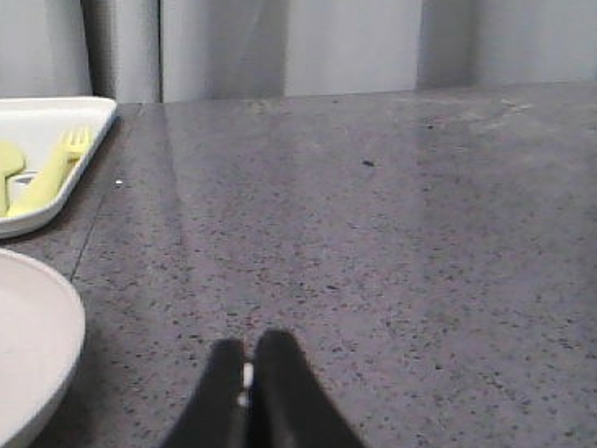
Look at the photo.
<question>What depth does the camera see the surface at [370, 435] at? Tell me briefly.</question>
<answer>Roughly 28.1 cm.</answer>
<question>Need the camera-distance difference: the surface at [161, 422] minus the surface at [314, 421]. Tell me briefly.</question>
<answer>About 19.8 cm further away.</answer>
<question>Out of the surface at [463, 339] and the surface at [314, 22], which is closer in? Tell me briefly.</question>
<answer>Closer: the surface at [463, 339]</answer>
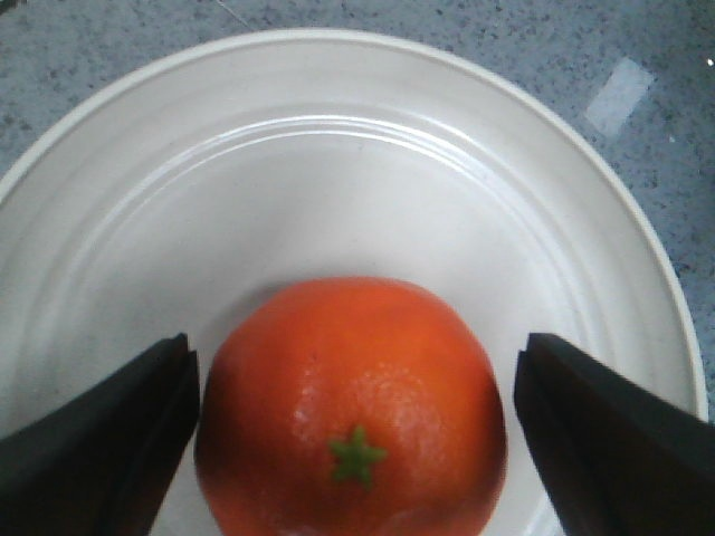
<question>What depth does the camera see the surface at [411, 405] at? Tell me briefly.</question>
<answer>Roughly 9.8 cm.</answer>
<question>Need the camera-distance difference: the surface at [324, 292] minus the surface at [562, 383]. Tell me briefly.</question>
<answer>About 2.3 cm further away.</answer>
<question>Out of the surface at [622, 347] and the surface at [396, 395], which is closer in? Tell me briefly.</question>
<answer>Closer: the surface at [396, 395]</answer>
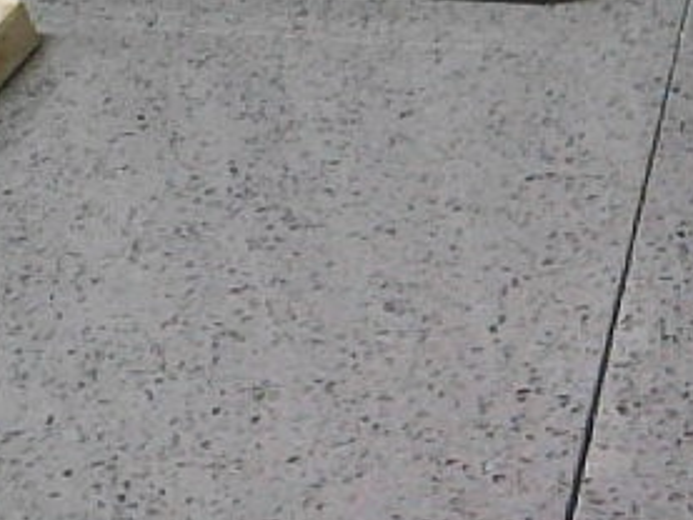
<question>What depth does the camera see the surface at [461, 111] at? Tell me briefly.</question>
<answer>Roughly 37.0 cm.</answer>
<question>Need the camera-distance difference: the surface at [303, 51] minus the surface at [409, 248]. Tell me briefly.</question>
<answer>About 8.0 cm further away.</answer>
<question>Out of the surface at [461, 91] and the surface at [649, 263], which is closer in? Tell me briefly.</question>
<answer>Closer: the surface at [649, 263]</answer>
